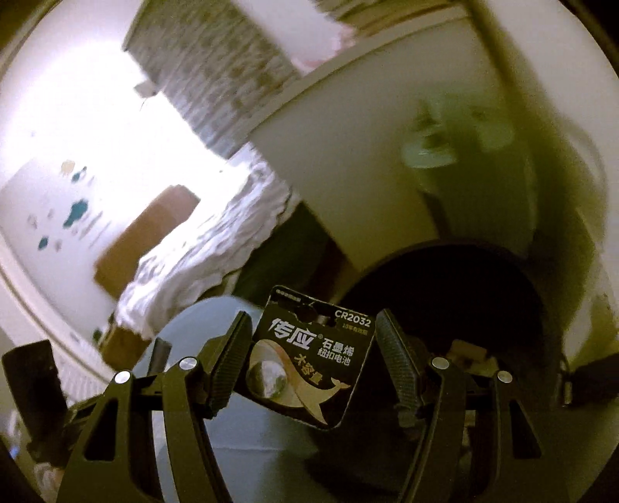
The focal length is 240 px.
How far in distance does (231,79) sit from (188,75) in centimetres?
49.4

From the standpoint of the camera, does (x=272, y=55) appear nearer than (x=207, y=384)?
No

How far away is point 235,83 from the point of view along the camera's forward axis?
57.91 inches

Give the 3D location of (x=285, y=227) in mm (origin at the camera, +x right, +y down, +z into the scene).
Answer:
(-99, -121, 950)

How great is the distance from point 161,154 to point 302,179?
253.4cm

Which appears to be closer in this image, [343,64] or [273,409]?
[273,409]

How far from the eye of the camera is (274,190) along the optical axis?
3.364 feet

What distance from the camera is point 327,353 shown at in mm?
112

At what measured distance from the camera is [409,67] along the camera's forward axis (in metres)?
0.292

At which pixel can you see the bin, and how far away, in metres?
[457,302], 0.295 metres

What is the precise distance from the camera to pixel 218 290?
0.729 meters

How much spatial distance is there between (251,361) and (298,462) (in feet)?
0.374

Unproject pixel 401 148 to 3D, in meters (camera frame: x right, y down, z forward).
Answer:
(0.182, -0.218, 0.419)

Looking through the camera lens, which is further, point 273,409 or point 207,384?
point 273,409

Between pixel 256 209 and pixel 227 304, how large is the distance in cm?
65.8

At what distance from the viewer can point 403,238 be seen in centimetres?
60.4

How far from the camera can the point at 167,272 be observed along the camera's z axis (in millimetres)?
1562

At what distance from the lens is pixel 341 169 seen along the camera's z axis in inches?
20.24
